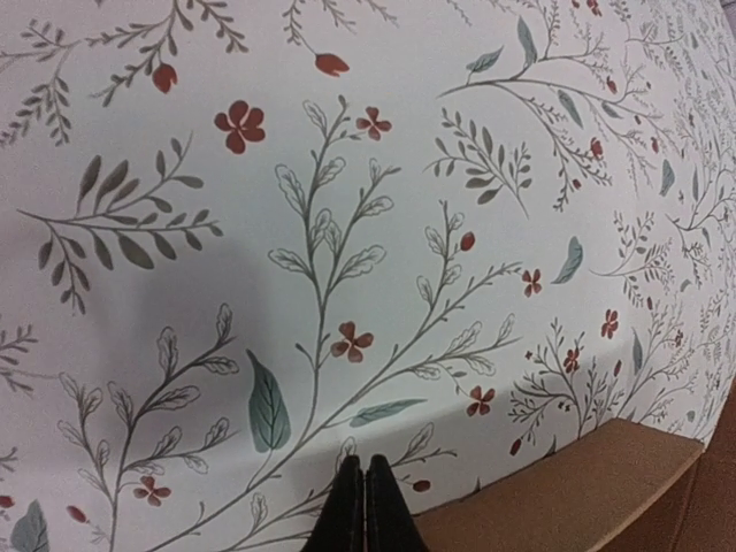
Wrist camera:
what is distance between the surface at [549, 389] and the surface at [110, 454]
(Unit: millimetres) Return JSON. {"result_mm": 181}
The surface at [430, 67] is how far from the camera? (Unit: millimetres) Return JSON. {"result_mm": 139}
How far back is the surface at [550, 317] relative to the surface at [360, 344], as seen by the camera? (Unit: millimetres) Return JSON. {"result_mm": 33}
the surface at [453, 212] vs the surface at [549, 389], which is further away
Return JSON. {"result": "surface at [549, 389]"}
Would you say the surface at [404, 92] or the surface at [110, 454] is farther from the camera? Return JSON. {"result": "surface at [404, 92]"}
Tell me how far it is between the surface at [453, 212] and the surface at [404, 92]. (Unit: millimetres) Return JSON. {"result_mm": 48}
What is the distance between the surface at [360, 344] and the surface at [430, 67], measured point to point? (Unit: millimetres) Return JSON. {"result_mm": 109}
